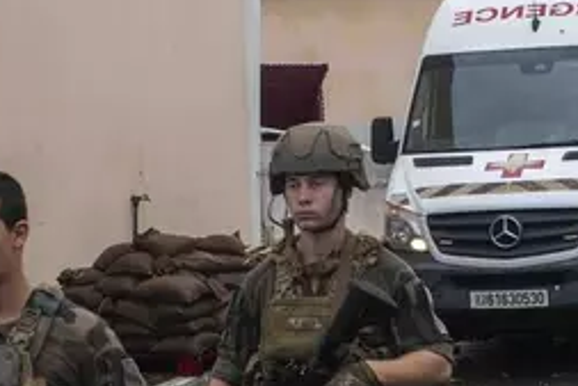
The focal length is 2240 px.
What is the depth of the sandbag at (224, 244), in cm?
1690.6
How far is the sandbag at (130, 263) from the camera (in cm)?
1632.8
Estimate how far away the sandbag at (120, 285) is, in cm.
1618.8
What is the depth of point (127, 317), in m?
16.062
